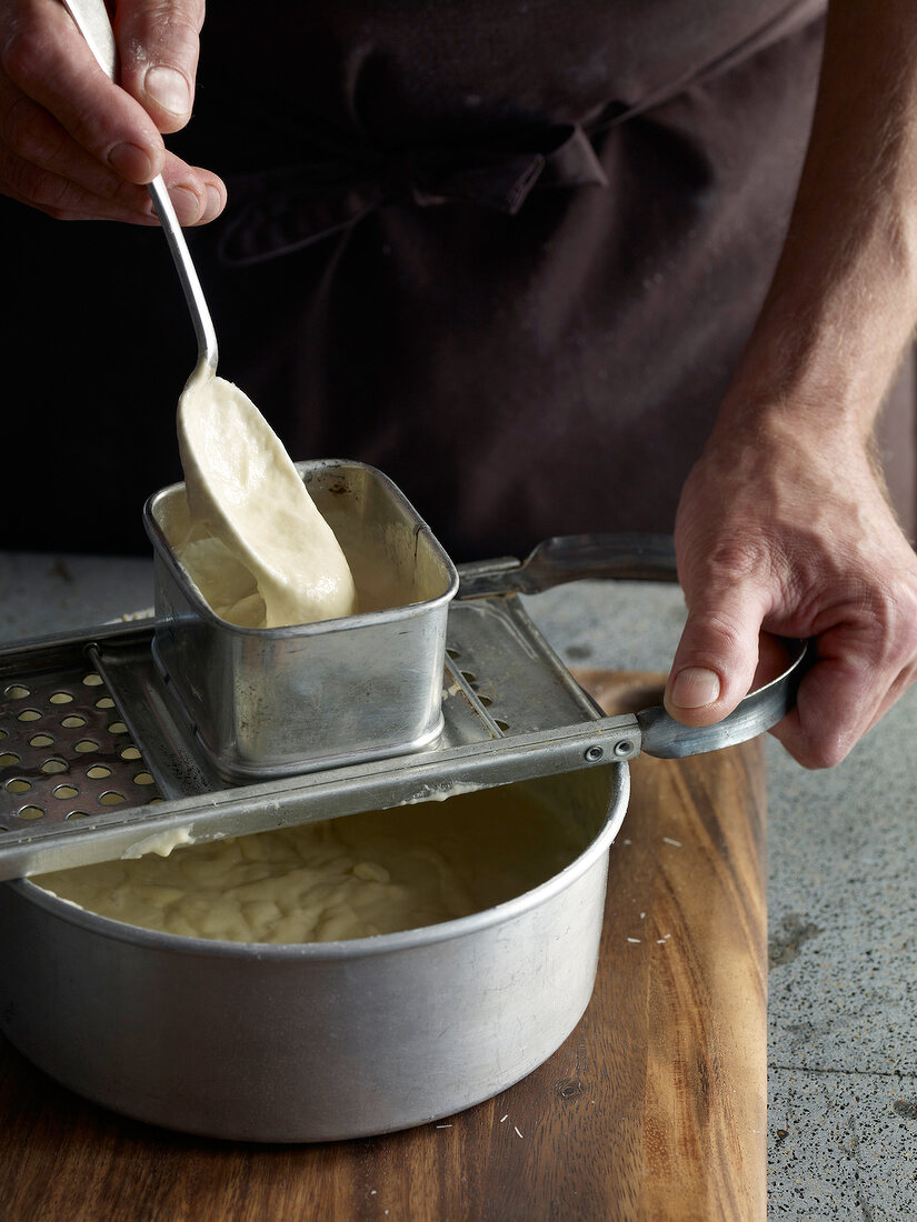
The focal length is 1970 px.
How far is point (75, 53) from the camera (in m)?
0.535
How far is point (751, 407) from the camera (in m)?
0.660
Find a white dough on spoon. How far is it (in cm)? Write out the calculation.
Position in the image: (256, 508)
Endpoints: (190, 378), (317, 620)
Size in the image = sqrt((317 - 190)^2 + (620 - 378)^2) = 273 px
Real size ≈ 7.6 cm
Depth = focal length * real size / size in the image = 1970 * 7.6 / 273 = 54.8 cm
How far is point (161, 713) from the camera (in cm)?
56.5
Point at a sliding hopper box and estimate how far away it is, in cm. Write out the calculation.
Position in the image: (312, 661)
Endpoints: (185, 718), (449, 561)
Size in the image = sqrt((449 - 185)^2 + (718 - 561)^2) = 307 px
Real size ≈ 8.2 cm
Depth = focal length * real size / size in the image = 1970 * 8.2 / 307 = 52.6 cm
